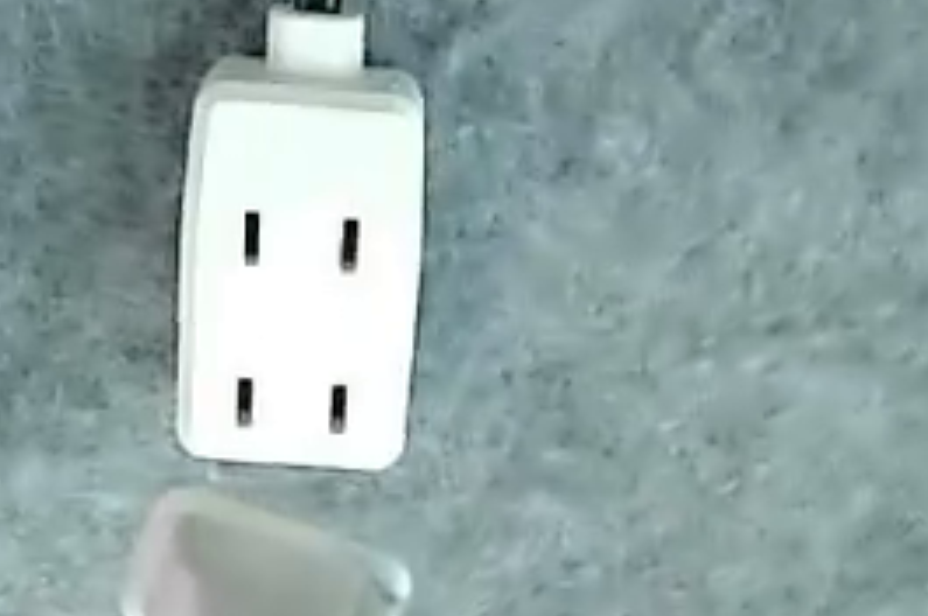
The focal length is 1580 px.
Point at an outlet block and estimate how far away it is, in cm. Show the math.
Position in the image: (299, 267)
Edges: (292, 465), (309, 17)
Apparent size = √((309 - 292)² + (465 - 17)²) = 448 px
Actual size ≈ 5.7 cm
Distance from the camera = focal length × actual size / apparent size = 1580 × 5.7 / 448 = 20.1 cm
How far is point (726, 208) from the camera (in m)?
0.232
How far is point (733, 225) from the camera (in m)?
0.234
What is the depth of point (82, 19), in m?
0.207
